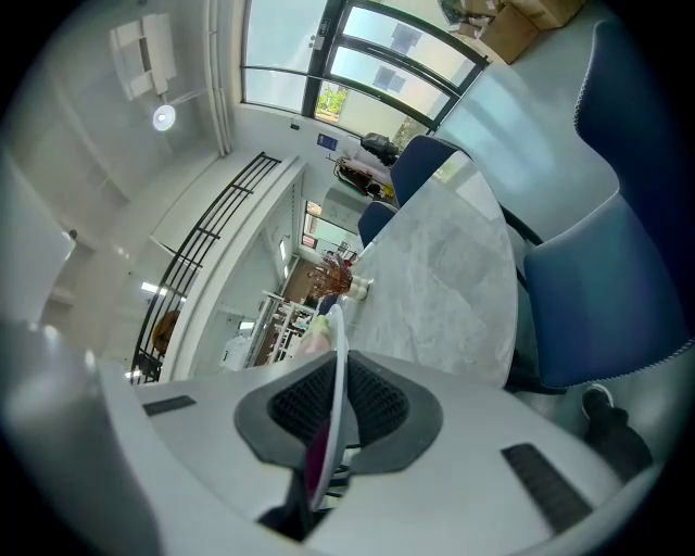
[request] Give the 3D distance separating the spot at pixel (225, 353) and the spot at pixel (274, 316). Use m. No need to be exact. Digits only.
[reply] 1.15
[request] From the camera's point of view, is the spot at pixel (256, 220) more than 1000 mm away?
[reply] Yes
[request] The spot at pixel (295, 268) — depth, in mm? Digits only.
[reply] 5516
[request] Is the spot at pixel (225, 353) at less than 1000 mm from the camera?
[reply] No
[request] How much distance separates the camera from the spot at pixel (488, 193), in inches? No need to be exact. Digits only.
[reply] 9
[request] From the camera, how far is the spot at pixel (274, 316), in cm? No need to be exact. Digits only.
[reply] 306
